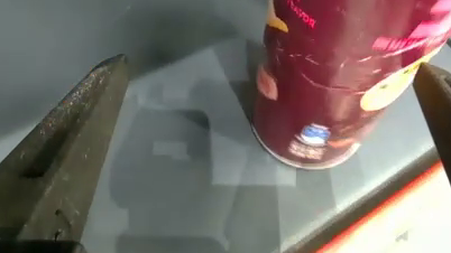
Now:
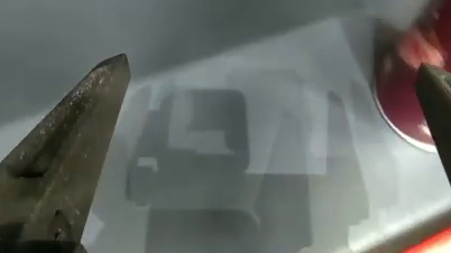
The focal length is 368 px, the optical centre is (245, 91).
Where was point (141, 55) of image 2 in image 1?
[12, 104]
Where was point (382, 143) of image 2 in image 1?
[257, 167]
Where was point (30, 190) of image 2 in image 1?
on the gripper
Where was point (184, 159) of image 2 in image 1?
hidden
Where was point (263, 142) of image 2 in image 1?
[139, 180]
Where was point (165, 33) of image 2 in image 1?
[37, 78]
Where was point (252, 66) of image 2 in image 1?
[129, 104]
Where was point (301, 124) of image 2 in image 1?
[178, 157]
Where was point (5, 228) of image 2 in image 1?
on the gripper
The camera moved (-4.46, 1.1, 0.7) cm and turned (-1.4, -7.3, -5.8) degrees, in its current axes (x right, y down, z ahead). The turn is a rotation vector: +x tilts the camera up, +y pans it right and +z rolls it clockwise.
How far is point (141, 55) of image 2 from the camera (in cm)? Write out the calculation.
Match in image 1: (12, 104)
Lens distortion: too large to triangulate
Estimated depth: about 21.2 cm
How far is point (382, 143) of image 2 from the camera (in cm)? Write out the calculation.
Match in image 1: (257, 167)
Lens distortion: small
With the camera's turn undone = (257, 167) rotated by (1.4, 7.3, 5.8) degrees = (297, 162)
Parallax in x = 297 - 382 = -85 px
Pixels from centre = 297 - 245 = 52 px
Depth = (focal length * move right - pixels from centre * move ahead) / parallax = (368 * (-4.46) - 52 * 0.7) / (-85) = (-1641.28 - 36.4) / (-85) = -1677.68 / (-85) = 19.7 cm
